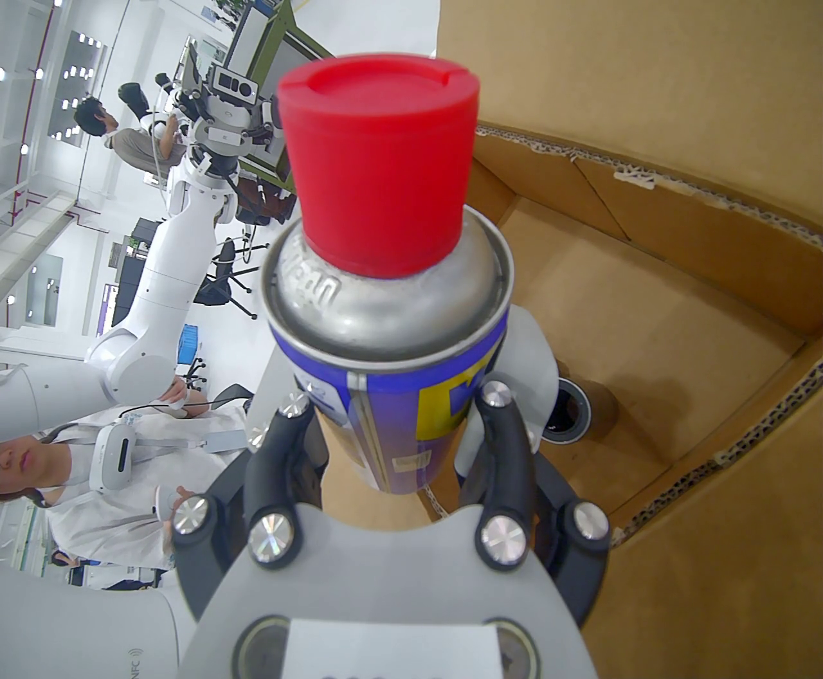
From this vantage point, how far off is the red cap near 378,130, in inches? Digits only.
1.7
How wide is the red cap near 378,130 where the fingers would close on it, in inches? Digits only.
1.3
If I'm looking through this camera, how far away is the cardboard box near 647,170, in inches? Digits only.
5.4
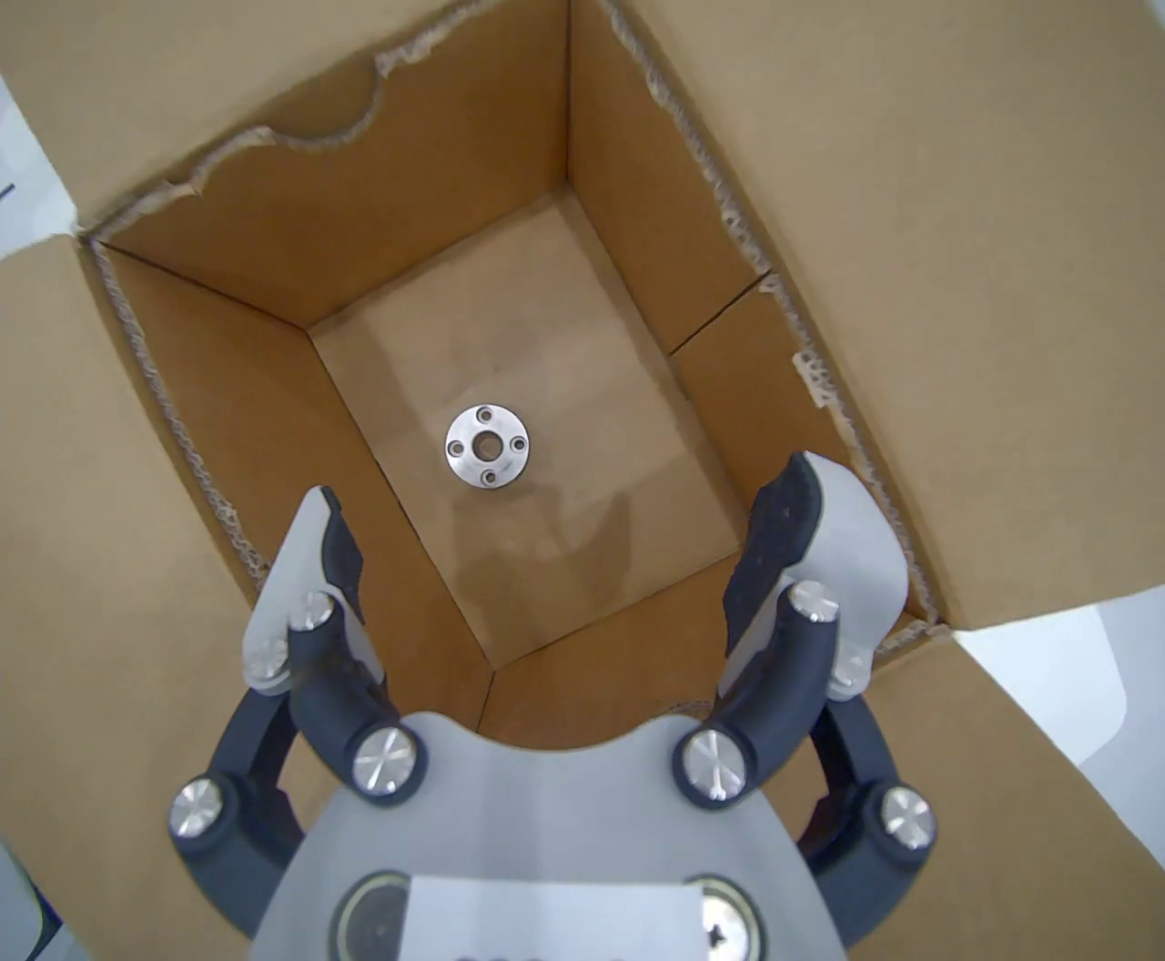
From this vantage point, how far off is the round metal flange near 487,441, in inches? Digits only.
11.8
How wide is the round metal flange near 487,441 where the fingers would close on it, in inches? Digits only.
2.2
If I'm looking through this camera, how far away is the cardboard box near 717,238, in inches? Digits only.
6.7
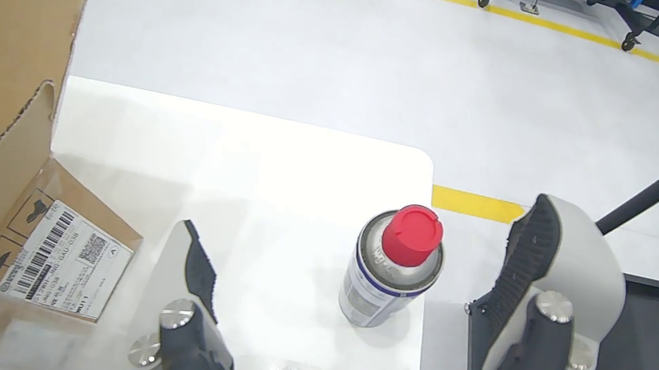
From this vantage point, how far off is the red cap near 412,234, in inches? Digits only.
7.8
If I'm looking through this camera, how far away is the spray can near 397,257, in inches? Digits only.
8.3
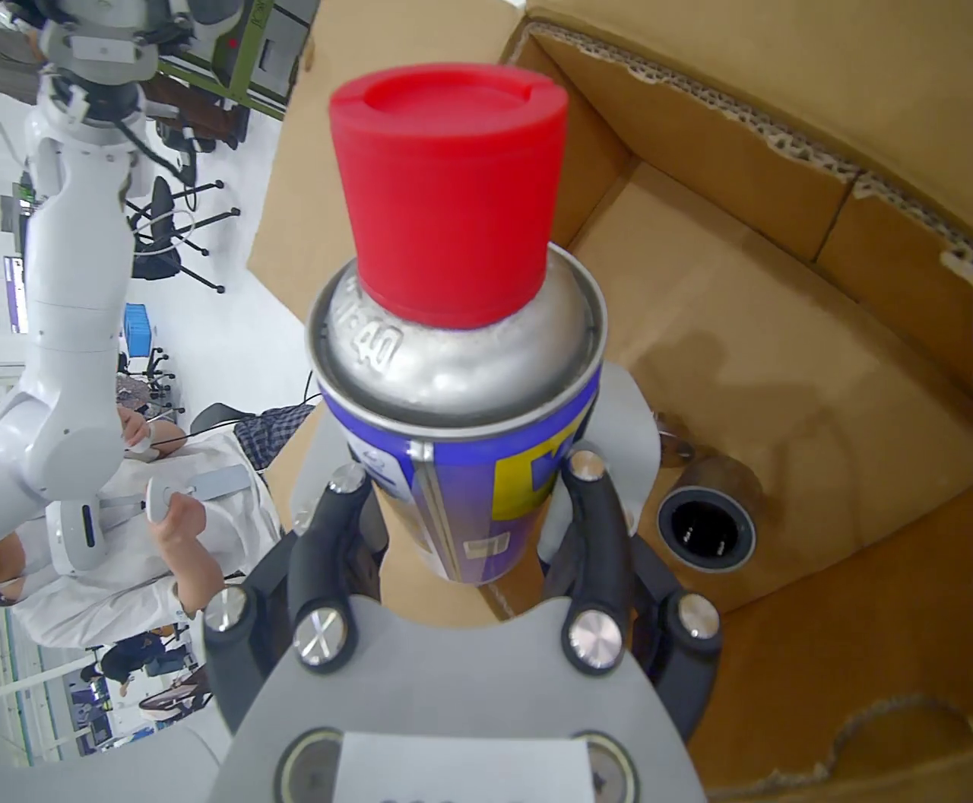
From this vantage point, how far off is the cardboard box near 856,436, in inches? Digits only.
7.9
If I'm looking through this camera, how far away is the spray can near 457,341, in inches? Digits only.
2.6
